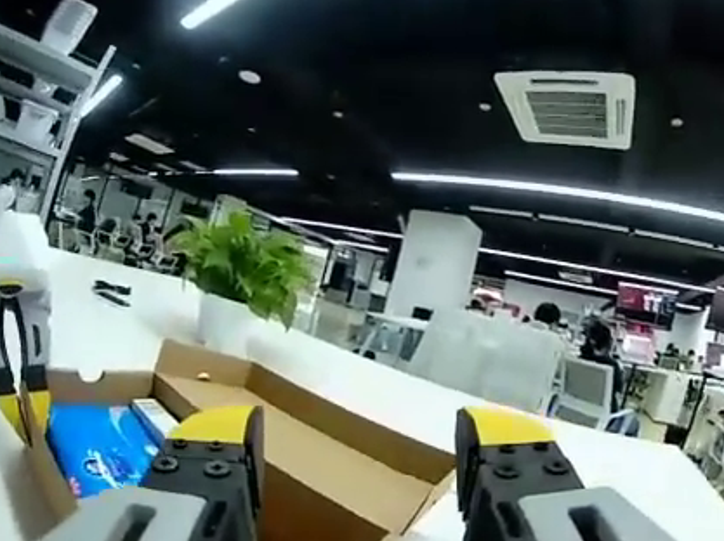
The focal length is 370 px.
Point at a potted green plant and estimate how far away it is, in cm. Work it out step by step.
Location: (250, 266)
Edge pixels: (202, 289), (306, 260)
Size in the image = sqrt((306 - 202)^2 + (289 - 260)^2) = 108 px
Real size: about 25.8 cm
Distance from the camera = focal length * real size / size in the image = 370 * 25.8 / 108 = 88.4 cm
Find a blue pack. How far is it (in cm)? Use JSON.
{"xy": [99, 448], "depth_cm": 20.7}
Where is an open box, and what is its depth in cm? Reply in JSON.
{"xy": [318, 491], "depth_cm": 21.3}
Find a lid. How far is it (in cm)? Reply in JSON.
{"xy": [315, 427], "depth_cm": 39.5}
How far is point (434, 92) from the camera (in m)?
2.73
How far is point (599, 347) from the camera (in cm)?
197.7
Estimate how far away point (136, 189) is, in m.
5.03
